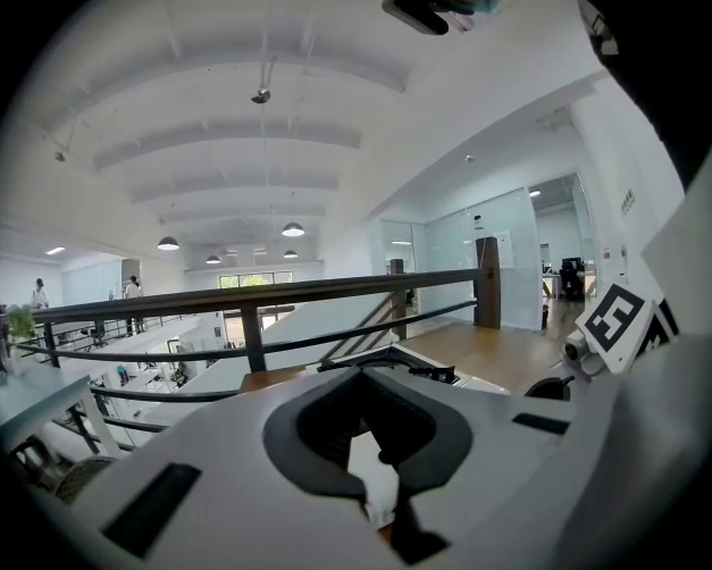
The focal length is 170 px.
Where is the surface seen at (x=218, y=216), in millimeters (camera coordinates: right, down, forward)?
(-3909, -1954, 3944)

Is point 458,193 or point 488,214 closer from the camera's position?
point 488,214

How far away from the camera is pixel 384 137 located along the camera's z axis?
2185 mm

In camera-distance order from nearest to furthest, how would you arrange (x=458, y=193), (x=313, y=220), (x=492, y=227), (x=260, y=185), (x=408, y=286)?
(x=408, y=286) → (x=492, y=227) → (x=458, y=193) → (x=260, y=185) → (x=313, y=220)

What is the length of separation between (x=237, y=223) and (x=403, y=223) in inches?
197.16

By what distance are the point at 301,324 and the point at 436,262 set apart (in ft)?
11.336

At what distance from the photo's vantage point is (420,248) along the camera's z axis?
4.140m

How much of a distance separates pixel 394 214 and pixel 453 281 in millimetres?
3270

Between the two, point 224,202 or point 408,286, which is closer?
point 408,286

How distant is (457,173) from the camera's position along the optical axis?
2887mm

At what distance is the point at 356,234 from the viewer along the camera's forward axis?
3991 mm

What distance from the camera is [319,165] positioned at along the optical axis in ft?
11.107

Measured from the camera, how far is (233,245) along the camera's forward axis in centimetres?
523.4

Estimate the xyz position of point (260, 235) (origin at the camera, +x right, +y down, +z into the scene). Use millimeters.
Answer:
(-3522, -1826, 5759)

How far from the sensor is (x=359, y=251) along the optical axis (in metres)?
3.922

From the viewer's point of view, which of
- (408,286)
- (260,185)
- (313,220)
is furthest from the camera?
(313,220)

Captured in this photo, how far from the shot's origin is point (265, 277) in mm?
6039

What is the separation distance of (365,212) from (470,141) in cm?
210.3

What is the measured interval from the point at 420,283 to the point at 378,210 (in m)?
2.358

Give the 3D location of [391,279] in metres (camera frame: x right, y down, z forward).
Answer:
(0.162, -0.024, 0.777)

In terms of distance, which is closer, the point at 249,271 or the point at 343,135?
the point at 343,135

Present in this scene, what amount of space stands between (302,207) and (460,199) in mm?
4299

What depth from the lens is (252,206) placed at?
4.280m
